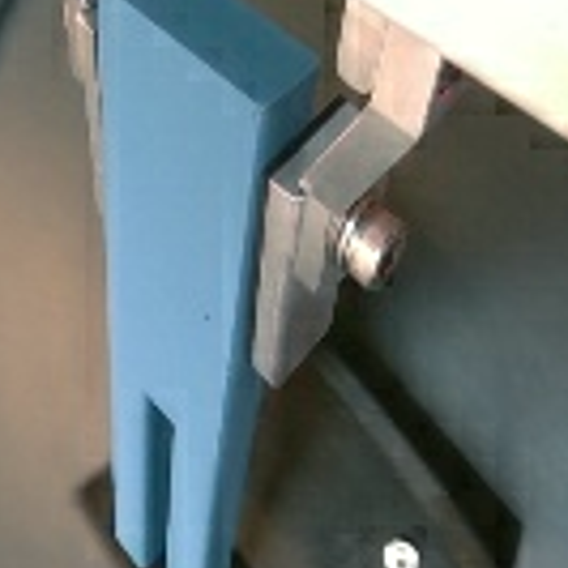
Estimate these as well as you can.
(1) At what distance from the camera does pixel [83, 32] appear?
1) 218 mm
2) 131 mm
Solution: 2
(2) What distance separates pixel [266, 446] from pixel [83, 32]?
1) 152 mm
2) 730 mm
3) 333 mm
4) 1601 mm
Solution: 1
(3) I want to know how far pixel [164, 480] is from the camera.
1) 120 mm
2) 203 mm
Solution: 2
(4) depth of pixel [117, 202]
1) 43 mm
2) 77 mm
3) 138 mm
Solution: 3
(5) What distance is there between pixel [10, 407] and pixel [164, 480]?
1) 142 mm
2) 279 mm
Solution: 1
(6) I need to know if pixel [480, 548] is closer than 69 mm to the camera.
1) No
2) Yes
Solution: 1
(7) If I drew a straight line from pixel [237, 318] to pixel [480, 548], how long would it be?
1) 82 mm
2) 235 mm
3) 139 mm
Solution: 1
